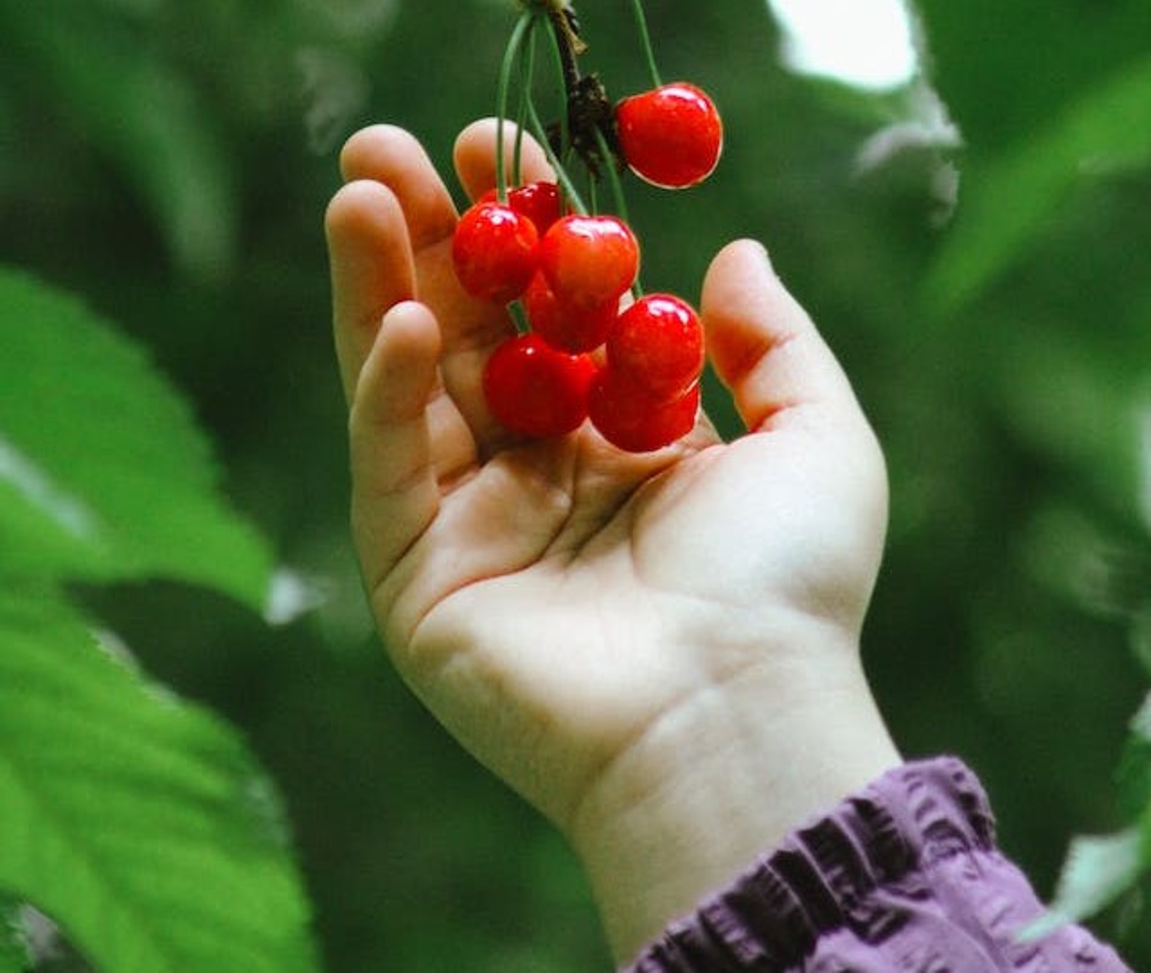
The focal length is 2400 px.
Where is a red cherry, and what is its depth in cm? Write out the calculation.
Location: (536, 387)
Edges: (486, 367), (587, 407)
Apparent size = sqrt((587 - 486)^2 + (407 - 367)^2) = 109 px
True size: about 1.7 cm
Distance = focal length * true size / apparent size = 2400 * 1.7 / 109 = 37.4 cm
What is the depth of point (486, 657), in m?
0.370
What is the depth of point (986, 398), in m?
0.519
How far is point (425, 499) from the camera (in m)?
0.380
